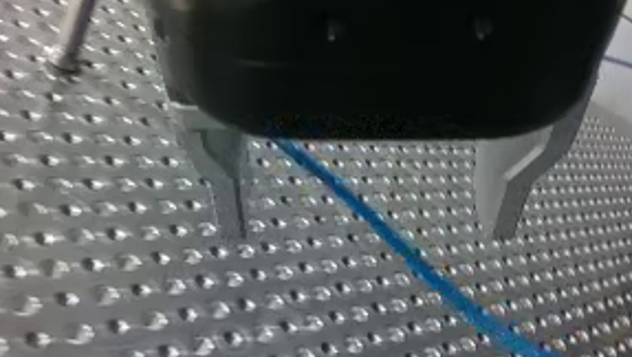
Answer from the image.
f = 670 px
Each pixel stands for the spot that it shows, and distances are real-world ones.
Prompt: Distance, the spot at pixel <269, 269> to the spot at pixel <139, 148>? Answer in a sentence.
Response: The vector from the spot at pixel <269, 269> to the spot at pixel <139, 148> has a length of 8.5 centimeters.

Prompt: Work out how far the spot at pixel <157, 155> is from the camera's viewpoint. Answer in a sentence.
Response: Along the camera's viewing axis, the spot at pixel <157, 155> is 32.0 centimeters out.

Prompt: For the spot at pixel <298, 327> and the spot at pixel <18, 311>, how much farther from the camera is the first? Answer in a sentence.
Response: Relative to the camera, the spot at pixel <298, 327> is deeper than the spot at pixel <18, 311> by 5.8 centimeters.

Prompt: What is the depth value of the spot at pixel <199, 318>? Answer in a sentence.
Response: The camera is separated from the spot at pixel <199, 318> by 26.0 centimeters.

Prompt: Does the spot at pixel <139, 148> appear closer to the camera than the spot at pixel <137, 344> in this picture?
Response: No

Prompt: How far is it from the spot at pixel <199, 318> over to the spot at pixel <157, 155>? Answer in a sentence.
Response: As the crow flies, the spot at pixel <199, 318> to the spot at pixel <157, 155> is 9.4 centimeters.

